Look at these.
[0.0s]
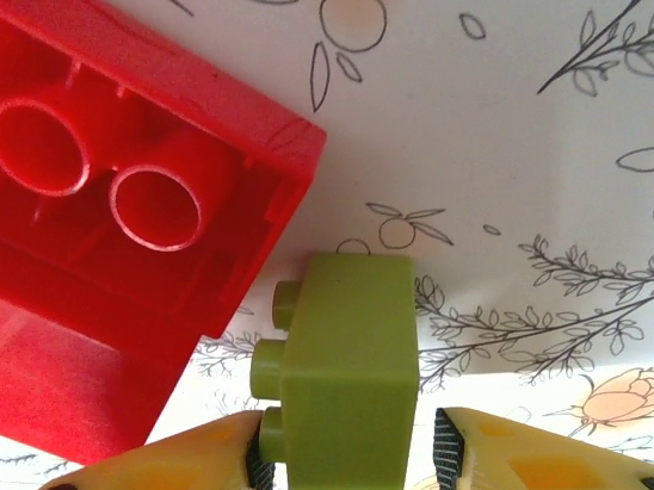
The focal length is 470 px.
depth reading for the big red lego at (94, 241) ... 2.8 inches.
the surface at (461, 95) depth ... 2.8 inches.
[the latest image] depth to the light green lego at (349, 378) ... 2.5 inches.
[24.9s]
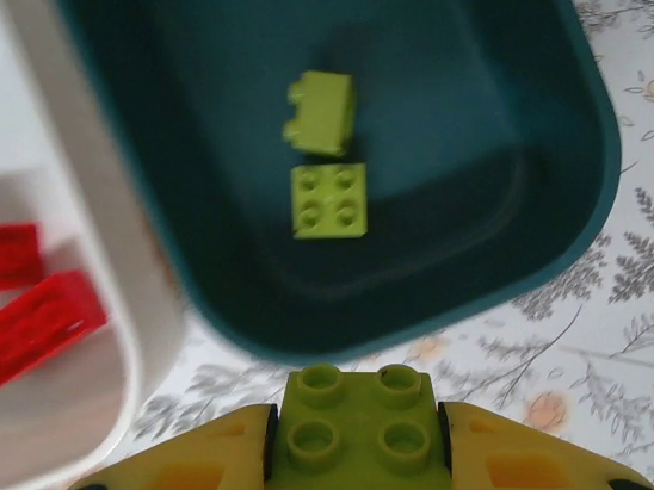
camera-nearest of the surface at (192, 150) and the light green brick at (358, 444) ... The light green brick at (358, 444).
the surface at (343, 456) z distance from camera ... 3.3 inches.
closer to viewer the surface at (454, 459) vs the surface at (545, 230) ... The surface at (454, 459).
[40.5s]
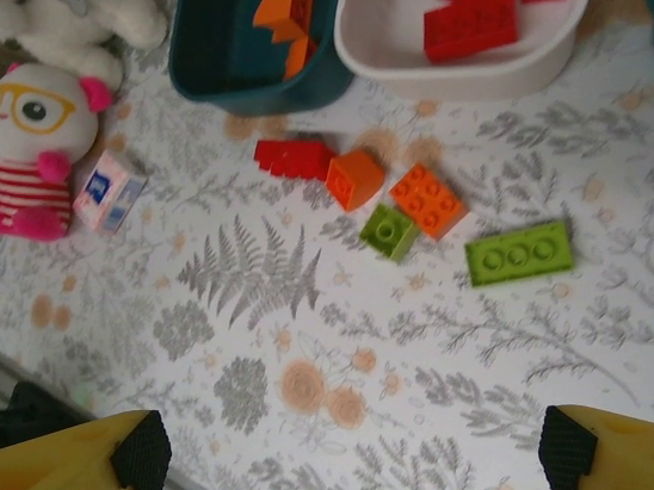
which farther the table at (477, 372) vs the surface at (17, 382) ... The surface at (17, 382).
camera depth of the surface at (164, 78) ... 20.2 inches.
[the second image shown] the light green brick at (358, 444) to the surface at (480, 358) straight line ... 6.2 inches.
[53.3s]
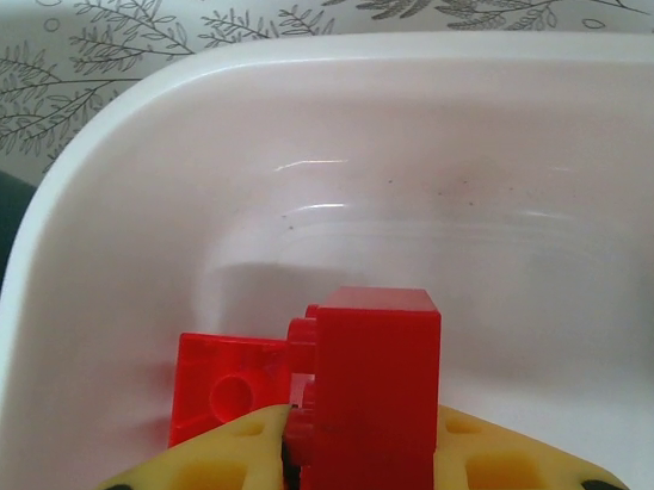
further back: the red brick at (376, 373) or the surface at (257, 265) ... The surface at (257, 265).
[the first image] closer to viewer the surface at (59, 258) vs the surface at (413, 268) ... The surface at (59, 258).
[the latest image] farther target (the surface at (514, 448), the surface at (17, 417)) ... The surface at (17, 417).
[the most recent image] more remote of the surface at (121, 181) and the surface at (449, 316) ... The surface at (449, 316).
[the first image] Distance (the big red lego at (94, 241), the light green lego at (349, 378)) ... 1.7 inches.
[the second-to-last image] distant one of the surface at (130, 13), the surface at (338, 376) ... The surface at (130, 13).
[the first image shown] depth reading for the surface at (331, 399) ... 2.5 inches.
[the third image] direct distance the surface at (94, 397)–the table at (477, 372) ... 15.2 inches.
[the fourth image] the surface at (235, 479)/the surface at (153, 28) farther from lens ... The surface at (153, 28).
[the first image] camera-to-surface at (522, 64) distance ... 2.7 inches.
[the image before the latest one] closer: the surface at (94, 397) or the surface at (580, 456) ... The surface at (580, 456).
